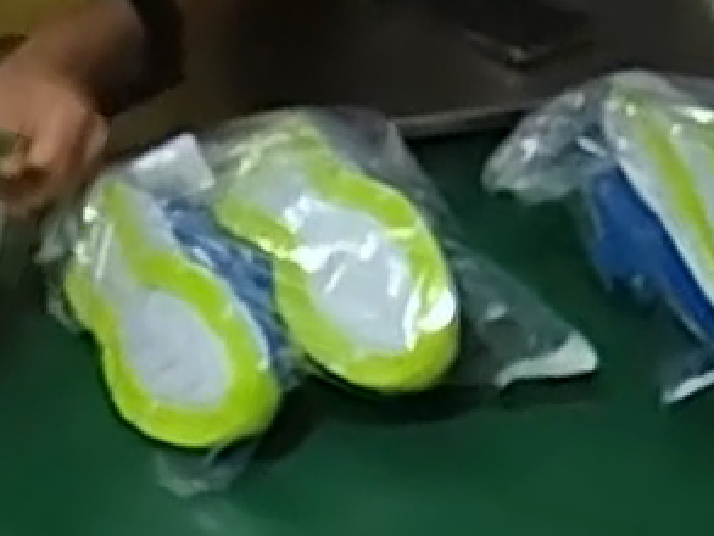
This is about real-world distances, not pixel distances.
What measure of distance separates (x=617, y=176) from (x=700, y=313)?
0.359ft

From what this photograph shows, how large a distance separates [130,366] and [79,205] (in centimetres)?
10.9

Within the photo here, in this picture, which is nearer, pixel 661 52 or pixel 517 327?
pixel 517 327

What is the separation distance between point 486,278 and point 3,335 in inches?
9.88

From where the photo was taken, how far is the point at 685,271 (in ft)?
2.717

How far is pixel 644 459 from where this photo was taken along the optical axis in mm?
859

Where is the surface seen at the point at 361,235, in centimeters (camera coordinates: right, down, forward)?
(0.2, -1.6, 82.8)

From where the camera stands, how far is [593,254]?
0.917 meters

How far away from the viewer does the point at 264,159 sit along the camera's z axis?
917mm

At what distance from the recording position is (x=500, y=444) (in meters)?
0.846

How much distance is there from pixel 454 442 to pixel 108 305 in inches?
7.41

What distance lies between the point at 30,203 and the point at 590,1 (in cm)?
51.0

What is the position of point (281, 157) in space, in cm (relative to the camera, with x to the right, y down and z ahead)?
(-4.0, -5.9, 91.4)

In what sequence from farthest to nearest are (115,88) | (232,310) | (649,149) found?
(115,88), (649,149), (232,310)

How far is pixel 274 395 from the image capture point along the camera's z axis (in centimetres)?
79.1

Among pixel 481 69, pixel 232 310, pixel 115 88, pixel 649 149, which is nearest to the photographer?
pixel 232 310

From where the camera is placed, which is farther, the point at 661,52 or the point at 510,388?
the point at 661,52

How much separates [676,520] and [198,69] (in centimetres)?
48.1

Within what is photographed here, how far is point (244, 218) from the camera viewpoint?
0.898m

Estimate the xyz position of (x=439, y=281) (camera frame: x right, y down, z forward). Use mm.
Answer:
(39, 6, 819)

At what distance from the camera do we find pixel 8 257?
887mm

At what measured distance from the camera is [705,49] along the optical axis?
4.130 ft

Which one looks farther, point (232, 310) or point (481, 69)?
point (481, 69)
